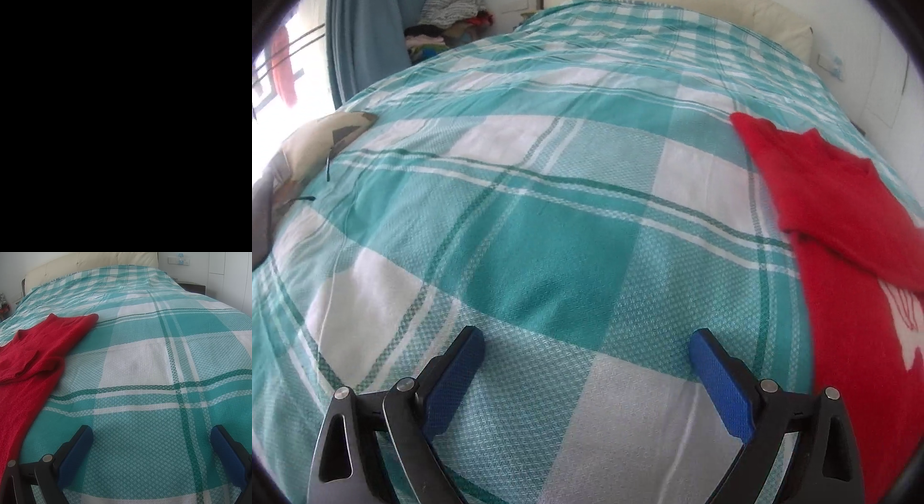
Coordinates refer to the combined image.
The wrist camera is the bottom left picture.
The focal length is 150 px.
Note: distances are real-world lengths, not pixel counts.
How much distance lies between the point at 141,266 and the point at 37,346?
1404 millimetres

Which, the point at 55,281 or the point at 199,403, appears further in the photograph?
the point at 55,281

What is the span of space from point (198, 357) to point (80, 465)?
0.15 meters

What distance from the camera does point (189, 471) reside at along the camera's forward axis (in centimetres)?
7.2

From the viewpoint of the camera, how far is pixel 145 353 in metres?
0.17

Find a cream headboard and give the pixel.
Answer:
(101, 258)

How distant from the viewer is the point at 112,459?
0.09 meters

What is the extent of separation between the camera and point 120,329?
23.0 centimetres

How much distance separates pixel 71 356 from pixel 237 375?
21.3 cm

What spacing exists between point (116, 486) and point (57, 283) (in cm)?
167.9

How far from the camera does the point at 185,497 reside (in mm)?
60

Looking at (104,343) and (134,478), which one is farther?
(104,343)

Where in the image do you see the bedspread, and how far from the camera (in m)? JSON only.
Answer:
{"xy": [173, 364], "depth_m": 0.150}

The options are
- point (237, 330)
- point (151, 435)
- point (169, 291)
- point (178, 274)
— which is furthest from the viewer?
point (178, 274)

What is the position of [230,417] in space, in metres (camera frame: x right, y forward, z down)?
(0.081, 0.092, 0.032)

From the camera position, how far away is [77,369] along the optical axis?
17.8cm

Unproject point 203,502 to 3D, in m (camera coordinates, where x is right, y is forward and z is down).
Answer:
(0.042, 0.054, 0.073)

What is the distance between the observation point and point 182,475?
0.234ft

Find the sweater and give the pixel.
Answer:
(12, 369)

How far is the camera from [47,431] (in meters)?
0.11
